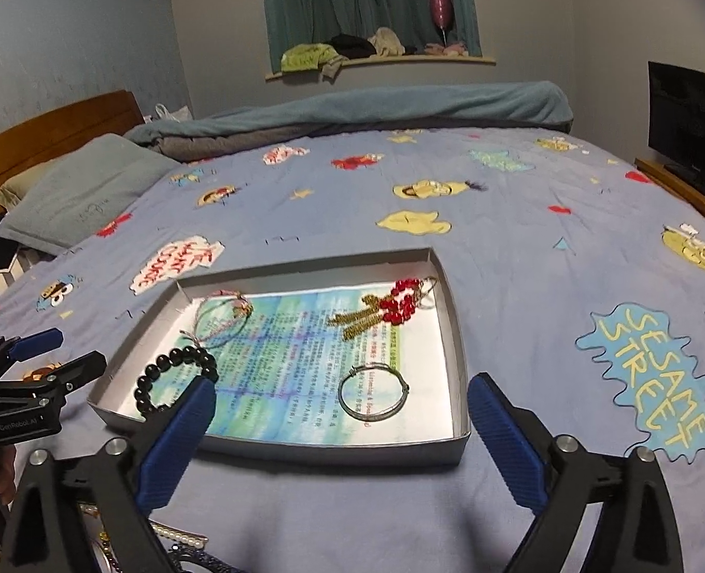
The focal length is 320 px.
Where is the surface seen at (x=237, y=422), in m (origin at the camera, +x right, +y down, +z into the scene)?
(-0.083, 0.098, 0.205)

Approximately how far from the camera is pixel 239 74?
1.84 metres

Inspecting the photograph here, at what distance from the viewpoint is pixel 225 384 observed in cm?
23.7

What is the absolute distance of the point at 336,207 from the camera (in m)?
0.50

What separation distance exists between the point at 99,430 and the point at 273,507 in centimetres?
19.4

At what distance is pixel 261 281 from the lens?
326 millimetres

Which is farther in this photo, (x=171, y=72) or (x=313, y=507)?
(x=171, y=72)

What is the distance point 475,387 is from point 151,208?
858 millimetres

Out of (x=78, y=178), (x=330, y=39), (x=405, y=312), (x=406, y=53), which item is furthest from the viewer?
(x=330, y=39)

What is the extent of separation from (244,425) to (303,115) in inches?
43.03

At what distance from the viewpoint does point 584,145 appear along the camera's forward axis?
2.292 feet

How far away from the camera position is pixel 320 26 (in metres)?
2.00

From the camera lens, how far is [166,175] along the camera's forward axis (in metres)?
0.99

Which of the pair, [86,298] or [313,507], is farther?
[86,298]

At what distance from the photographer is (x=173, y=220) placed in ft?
2.02

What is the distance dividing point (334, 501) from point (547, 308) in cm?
23.0

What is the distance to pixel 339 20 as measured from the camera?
77.56 inches

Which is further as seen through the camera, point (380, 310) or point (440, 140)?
point (440, 140)

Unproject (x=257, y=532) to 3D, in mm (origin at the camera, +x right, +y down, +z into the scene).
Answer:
(-52, 139, 135)

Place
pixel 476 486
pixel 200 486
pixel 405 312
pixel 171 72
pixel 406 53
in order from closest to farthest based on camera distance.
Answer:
pixel 476 486 → pixel 200 486 → pixel 405 312 → pixel 171 72 → pixel 406 53

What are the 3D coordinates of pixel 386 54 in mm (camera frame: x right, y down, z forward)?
(260, -1624, 1798)

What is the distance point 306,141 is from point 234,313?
2.883 ft

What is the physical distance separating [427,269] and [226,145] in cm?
107.1
